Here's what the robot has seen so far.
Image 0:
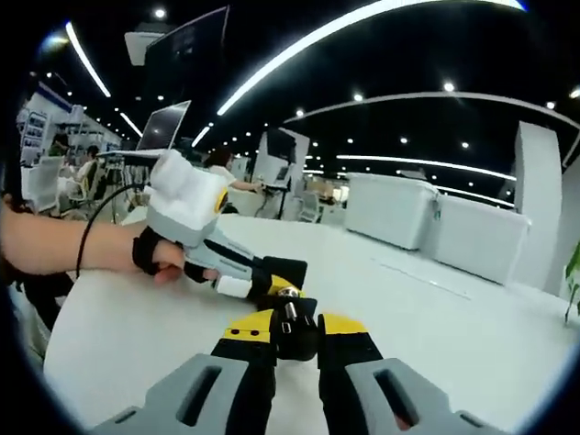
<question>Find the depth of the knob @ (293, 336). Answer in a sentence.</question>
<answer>The estimated depth of the knob @ (293, 336) from the camera is 9.6cm.</answer>
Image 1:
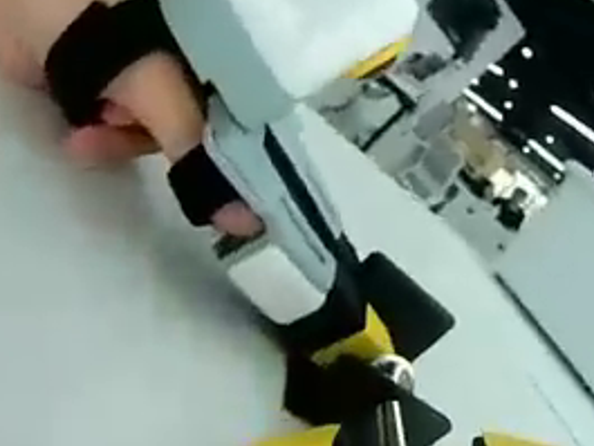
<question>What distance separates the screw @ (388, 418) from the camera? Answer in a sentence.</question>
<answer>The screw @ (388, 418) is at a depth of 13.3cm.</answer>
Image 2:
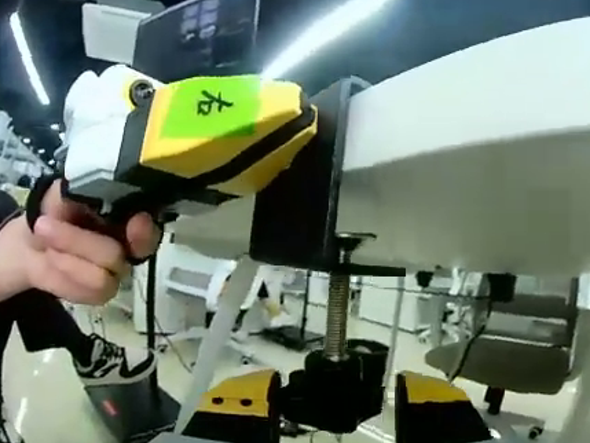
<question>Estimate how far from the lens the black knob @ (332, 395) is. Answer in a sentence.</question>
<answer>The z-distance from the camera to the black knob @ (332, 395) is 8.7cm.</answer>
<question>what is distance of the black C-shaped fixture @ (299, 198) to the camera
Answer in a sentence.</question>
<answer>The z-distance from the camera to the black C-shaped fixture @ (299, 198) is 8.4cm.</answer>
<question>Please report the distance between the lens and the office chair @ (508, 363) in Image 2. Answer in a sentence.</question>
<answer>The image puts the office chair @ (508, 363) in Image 2 at a depth of 62.2cm.</answer>
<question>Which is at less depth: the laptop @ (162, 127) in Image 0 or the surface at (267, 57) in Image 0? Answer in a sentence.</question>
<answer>Of the laptop @ (162, 127) in Image 0 and the surface at (267, 57) in Image 0, nearest the camera position is the laptop @ (162, 127) in Image 0.</answer>
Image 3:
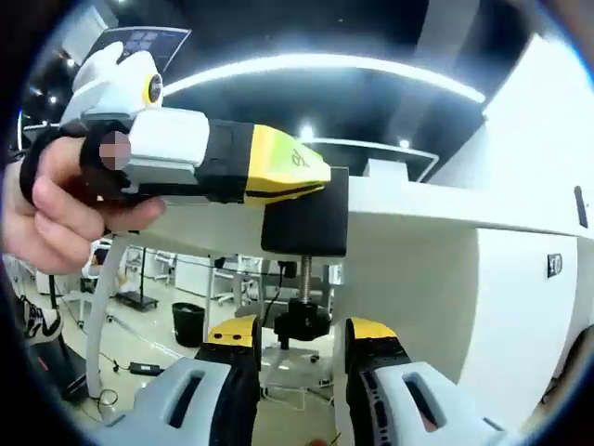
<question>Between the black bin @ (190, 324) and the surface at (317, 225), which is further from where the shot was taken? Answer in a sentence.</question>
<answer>Measured from the camera, the farther of the surface at (317, 225) and the black bin @ (190, 324) is the black bin @ (190, 324).</answer>
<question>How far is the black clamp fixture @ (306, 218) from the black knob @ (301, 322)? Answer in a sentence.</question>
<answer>The black clamp fixture @ (306, 218) and the black knob @ (301, 322) sit about 6.3cm from each other.</answer>
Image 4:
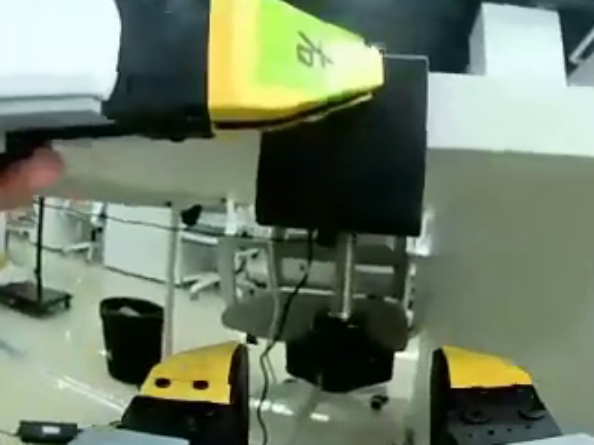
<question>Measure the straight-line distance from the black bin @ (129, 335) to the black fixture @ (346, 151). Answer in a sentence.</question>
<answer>Measured point to point, the black bin @ (129, 335) and the black fixture @ (346, 151) are 129.8cm apart.</answer>
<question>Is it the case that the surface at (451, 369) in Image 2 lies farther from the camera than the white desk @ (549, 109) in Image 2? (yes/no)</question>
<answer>yes</answer>
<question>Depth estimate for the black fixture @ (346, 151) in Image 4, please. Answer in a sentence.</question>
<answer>The range from the camera to the black fixture @ (346, 151) in Image 4 is 10.6cm.</answer>
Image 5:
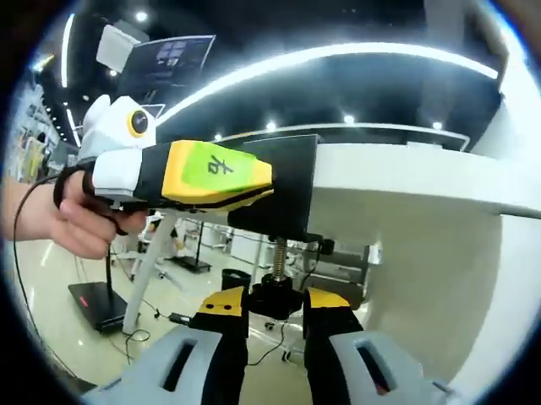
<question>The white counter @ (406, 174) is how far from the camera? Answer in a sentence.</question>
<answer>The white counter @ (406, 174) has a depth from the camera of 6.4cm.</answer>
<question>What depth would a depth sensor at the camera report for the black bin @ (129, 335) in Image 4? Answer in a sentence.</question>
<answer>From the lens, the black bin @ (129, 335) in Image 4 is about 119.1cm away.</answer>
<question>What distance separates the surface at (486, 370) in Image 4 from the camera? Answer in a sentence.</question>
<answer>The range from the camera to the surface at (486, 370) in Image 4 is 8.4cm.</answer>
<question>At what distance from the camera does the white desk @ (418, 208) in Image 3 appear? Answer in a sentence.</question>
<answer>The white desk @ (418, 208) in Image 3 sits 10.9cm from the camera.</answer>
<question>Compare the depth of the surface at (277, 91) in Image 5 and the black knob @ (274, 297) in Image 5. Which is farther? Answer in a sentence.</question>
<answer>From the camera's viewpoint, the farther of the surface at (277, 91) in Image 5 and the black knob @ (274, 297) in Image 5 is the surface at (277, 91) in Image 5.</answer>
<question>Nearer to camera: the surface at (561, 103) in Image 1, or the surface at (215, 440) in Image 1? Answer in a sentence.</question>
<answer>Comparing how far the surface at (561, 103) in Image 1 and the surface at (215, 440) in Image 1 are from the camera, the nearer is the surface at (215, 440) in Image 1.</answer>
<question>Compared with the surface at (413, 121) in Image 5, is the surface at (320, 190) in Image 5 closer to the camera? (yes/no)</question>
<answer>yes</answer>
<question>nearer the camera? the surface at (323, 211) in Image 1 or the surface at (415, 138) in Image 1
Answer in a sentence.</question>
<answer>From the camera's viewpoint, the closer of the surface at (323, 211) in Image 1 and the surface at (415, 138) in Image 1 is the surface at (323, 211) in Image 1.</answer>
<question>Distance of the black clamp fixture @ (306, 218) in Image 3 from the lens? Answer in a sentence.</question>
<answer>The image puts the black clamp fixture @ (306, 218) in Image 3 at a depth of 10.9cm.</answer>
